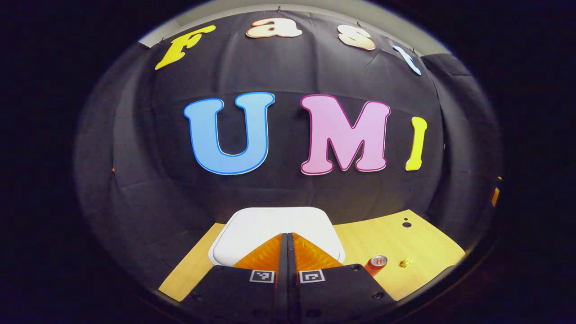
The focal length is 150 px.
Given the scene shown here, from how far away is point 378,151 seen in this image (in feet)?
1.590

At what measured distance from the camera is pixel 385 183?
1.771 ft

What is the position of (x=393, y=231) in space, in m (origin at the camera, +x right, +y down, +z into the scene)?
(0.524, 0.368, 0.499)

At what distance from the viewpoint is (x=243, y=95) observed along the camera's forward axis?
0.407m

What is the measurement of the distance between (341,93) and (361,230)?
681 mm

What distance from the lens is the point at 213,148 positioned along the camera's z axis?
0.459 metres

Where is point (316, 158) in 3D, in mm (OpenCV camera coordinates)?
(99, -30, 491)

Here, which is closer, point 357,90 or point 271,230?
point 271,230

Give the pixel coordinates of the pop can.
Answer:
[375, 264]

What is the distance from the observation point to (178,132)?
431 millimetres

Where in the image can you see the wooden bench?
[423, 245]

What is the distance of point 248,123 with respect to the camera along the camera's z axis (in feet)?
1.449

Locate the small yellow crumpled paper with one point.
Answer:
[407,261]

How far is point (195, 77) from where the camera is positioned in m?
0.362

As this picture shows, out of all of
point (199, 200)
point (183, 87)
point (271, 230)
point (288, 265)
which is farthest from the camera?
point (199, 200)

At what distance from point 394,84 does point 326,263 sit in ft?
2.317

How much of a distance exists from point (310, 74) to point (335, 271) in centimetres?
54.6

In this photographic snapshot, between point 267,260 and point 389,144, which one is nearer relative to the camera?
point 267,260

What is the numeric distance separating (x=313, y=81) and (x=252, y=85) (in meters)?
0.209

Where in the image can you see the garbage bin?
(225,256)

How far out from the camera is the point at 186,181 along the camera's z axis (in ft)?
1.678
